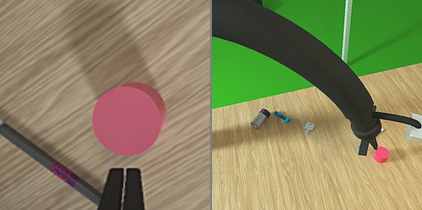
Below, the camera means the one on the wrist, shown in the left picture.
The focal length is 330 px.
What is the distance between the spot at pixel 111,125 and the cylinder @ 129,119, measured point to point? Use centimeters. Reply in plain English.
Straight-line distance, the spot at pixel 111,125 to the cylinder @ 129,119: 1.0 cm.
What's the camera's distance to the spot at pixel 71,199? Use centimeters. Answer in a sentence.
The camera sees the spot at pixel 71,199 at a depth of 21.7 cm.
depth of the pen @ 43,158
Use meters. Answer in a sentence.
From the lens, the pen @ 43,158 is about 0.210 m away.
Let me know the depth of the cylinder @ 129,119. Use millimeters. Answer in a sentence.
Measured from the camera, the cylinder @ 129,119 is 171 mm away.
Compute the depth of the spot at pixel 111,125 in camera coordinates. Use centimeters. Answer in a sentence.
Looking through the camera, the spot at pixel 111,125 is about 17.4 cm away.
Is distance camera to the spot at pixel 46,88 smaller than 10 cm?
No
